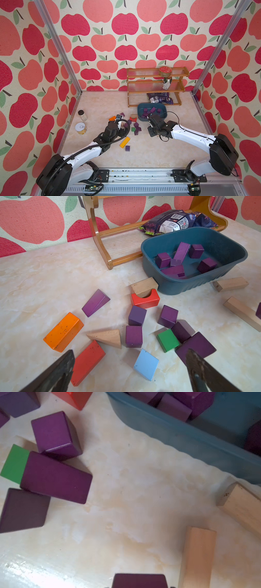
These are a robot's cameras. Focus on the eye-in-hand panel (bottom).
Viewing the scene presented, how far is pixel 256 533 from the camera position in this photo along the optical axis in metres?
0.162

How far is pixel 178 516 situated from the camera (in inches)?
6.83

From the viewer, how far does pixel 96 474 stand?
0.179 meters

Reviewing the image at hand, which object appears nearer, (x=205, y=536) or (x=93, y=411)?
(x=205, y=536)

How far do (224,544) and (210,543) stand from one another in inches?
1.00

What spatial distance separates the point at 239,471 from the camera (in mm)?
154

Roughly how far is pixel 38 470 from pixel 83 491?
0.141 ft

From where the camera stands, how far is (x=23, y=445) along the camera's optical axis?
182mm

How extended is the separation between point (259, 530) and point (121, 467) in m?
0.145

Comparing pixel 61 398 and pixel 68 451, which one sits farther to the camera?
pixel 61 398

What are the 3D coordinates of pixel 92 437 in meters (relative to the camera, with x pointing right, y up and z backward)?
(-0.038, 0.050, -0.183)

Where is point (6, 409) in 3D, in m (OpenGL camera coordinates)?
(-0.117, 0.070, -0.172)

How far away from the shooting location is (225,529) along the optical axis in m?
0.172

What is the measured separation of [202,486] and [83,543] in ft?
0.431

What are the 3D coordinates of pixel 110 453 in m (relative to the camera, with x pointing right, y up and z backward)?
(-0.020, 0.034, -0.181)

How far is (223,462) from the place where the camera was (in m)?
0.154

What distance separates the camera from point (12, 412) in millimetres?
178

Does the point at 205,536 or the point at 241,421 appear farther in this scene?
the point at 241,421

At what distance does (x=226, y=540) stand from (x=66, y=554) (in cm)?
16.1

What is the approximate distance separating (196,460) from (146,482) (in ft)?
0.185

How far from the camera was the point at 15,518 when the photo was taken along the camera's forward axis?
0.130 metres
